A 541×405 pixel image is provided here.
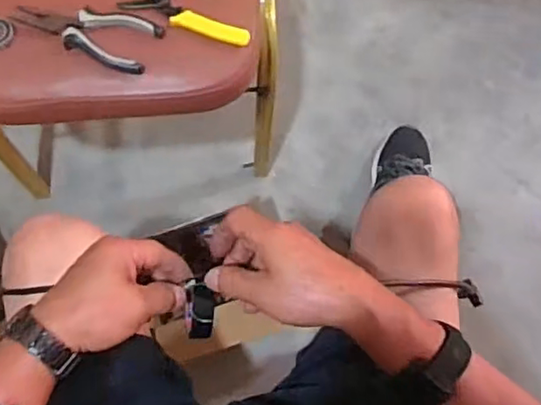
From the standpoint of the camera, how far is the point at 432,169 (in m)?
1.09

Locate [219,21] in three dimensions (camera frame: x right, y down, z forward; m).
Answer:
(-0.055, -0.197, 0.652)

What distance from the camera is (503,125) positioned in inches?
44.92

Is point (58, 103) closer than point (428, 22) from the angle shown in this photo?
Yes

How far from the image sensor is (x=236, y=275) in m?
0.48

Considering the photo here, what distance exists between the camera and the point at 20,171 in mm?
926

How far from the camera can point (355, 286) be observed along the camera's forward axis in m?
0.46

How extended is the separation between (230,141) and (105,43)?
458 mm

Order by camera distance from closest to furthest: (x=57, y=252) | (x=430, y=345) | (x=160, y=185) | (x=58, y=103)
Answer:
(x=430, y=345) < (x=57, y=252) < (x=58, y=103) < (x=160, y=185)

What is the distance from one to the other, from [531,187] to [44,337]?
0.95 m

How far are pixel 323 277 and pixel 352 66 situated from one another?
770mm

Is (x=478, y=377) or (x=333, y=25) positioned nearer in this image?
(x=478, y=377)

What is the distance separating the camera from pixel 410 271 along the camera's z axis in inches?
23.67

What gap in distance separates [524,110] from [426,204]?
65.0 centimetres

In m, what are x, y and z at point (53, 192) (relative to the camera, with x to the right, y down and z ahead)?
(-0.392, -0.018, 1.075)

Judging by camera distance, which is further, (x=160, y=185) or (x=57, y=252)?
(x=160, y=185)

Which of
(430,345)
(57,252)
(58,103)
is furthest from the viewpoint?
(58,103)

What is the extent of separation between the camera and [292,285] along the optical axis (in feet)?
1.49

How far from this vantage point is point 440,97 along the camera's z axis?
1.14 metres

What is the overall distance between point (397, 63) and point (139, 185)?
53.3 cm

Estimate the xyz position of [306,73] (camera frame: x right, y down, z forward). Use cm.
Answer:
(6.8, -24.4, 114.7)

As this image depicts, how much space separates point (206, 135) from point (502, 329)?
0.61m

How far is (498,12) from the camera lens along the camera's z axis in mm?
1167
